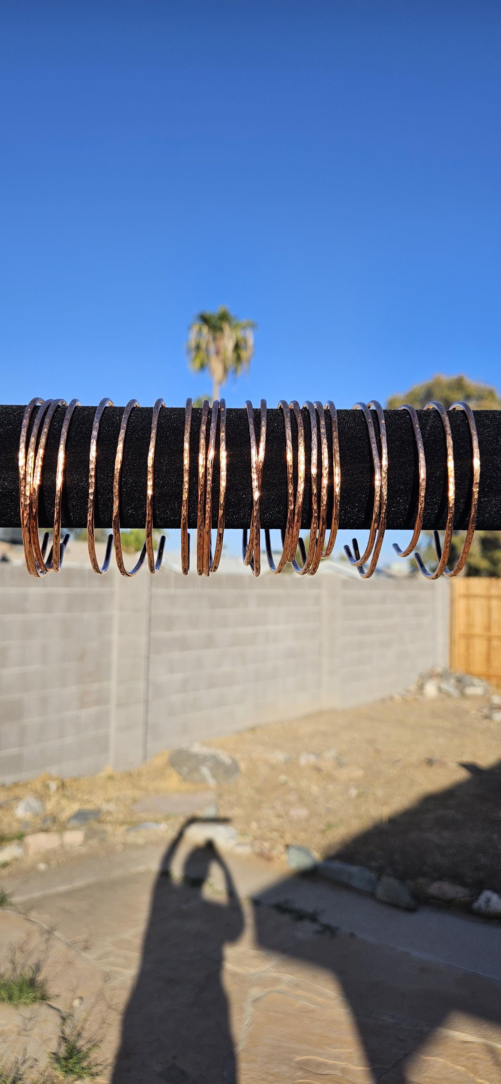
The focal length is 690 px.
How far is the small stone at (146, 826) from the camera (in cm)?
512.1
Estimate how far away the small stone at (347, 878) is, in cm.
442.6
